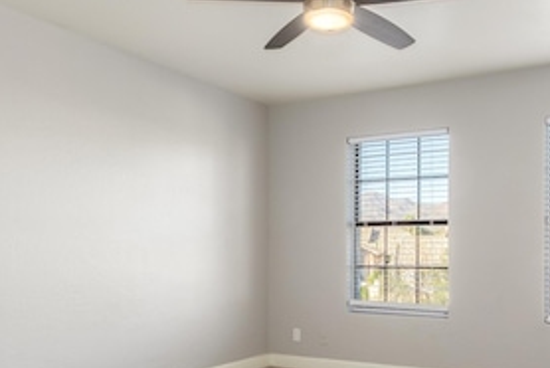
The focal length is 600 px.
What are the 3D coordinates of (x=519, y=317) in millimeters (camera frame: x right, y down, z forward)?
(1976, 1077, 4630)

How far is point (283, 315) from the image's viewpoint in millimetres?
5944

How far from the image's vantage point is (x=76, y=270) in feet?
13.9

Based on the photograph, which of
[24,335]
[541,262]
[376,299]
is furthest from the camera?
[376,299]

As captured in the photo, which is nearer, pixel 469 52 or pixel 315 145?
pixel 469 52

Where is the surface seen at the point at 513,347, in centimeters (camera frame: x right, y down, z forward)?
(194, 132, 463)

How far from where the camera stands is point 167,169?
5061 millimetres

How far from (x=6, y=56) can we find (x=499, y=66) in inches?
138

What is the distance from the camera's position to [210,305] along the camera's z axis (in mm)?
5350

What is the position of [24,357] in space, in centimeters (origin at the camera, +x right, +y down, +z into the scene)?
(-158, 111, 388)

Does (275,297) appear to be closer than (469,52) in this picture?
No

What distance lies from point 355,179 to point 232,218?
1227 mm

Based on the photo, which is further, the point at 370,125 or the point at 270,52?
the point at 370,125

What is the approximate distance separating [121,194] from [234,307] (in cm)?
163

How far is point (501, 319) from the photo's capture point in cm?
472

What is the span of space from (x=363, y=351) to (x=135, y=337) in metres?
2.07

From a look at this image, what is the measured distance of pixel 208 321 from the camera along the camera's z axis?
5.31 m

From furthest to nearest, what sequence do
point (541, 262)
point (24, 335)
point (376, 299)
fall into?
point (376, 299), point (541, 262), point (24, 335)

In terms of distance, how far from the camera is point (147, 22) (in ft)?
13.8

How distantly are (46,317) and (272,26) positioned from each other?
241 centimetres

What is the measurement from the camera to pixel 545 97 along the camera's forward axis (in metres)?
4.74

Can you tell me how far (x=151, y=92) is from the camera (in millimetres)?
4994

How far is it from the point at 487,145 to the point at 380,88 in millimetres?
1124
